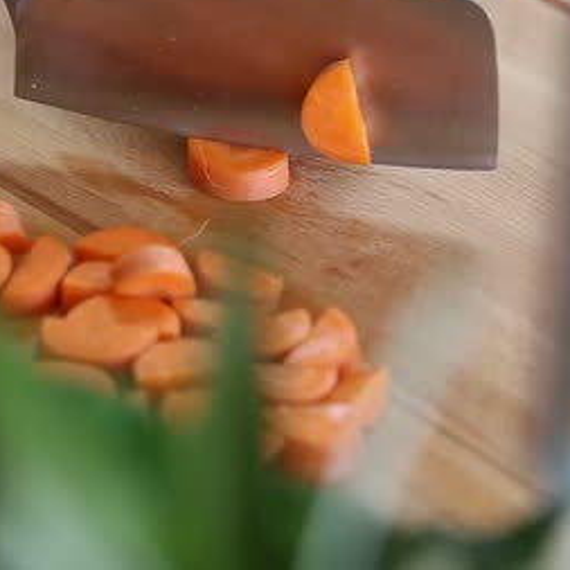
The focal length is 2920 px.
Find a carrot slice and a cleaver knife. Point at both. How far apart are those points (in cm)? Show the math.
Carrot slice: at (95, 339), depth ≈ 101.8 cm
Cleaver knife: at (217, 32), depth ≈ 110.1 cm
Offset in the image plane ≈ 12.1 cm
Depth offset = 110.1 − 101.8 = 8.3 cm
Straight-line distance = √(offset in the image plane² + depth offset²) = √(12.1² + 8.3²) = 14.7 cm
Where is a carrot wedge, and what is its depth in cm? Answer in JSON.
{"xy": [336, 116], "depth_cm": 108.8}
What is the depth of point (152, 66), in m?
1.121
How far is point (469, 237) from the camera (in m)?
1.093
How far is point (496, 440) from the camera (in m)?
1.004
